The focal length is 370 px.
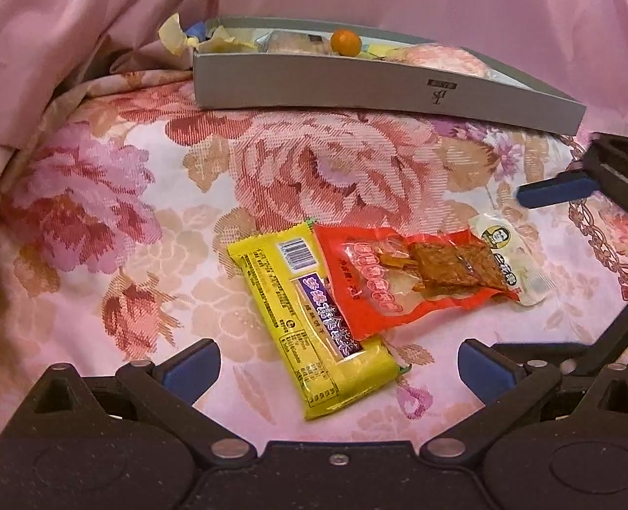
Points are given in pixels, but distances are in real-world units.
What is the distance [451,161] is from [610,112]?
1.790 feet

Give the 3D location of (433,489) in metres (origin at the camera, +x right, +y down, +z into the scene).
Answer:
(0.019, 0.038, 0.049)

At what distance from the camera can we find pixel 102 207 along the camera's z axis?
7.33 inches

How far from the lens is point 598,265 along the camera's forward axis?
26.3cm

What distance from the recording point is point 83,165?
0.594 feet

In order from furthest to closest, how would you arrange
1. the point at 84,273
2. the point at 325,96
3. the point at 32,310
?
the point at 325,96 → the point at 84,273 → the point at 32,310

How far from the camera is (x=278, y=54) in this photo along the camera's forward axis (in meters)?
0.193

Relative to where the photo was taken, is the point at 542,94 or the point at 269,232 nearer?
the point at 269,232

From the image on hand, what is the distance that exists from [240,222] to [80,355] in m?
0.118

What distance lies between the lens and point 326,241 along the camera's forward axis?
0.216 metres

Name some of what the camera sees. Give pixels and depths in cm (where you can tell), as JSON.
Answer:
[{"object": "yellow snack bar", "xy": [315, 323], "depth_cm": 18.0}, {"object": "red clear-window packet", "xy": [414, 274]}, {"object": "long grey tray", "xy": [384, 87], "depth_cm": 22.2}, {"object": "flowered bedspread", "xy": [114, 220], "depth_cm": 18.8}, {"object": "small orange fruit", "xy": [345, 41], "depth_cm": 33.8}]

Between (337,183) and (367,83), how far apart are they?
6.9 cm

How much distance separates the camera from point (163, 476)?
0.051 m

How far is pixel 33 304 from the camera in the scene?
16.1 cm

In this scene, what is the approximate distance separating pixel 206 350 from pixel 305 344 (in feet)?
0.198

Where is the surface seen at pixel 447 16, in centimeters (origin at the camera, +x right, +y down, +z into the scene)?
(18.9, -35.0, 42.9)

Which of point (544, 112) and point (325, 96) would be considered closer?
point (325, 96)

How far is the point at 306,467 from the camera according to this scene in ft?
0.185
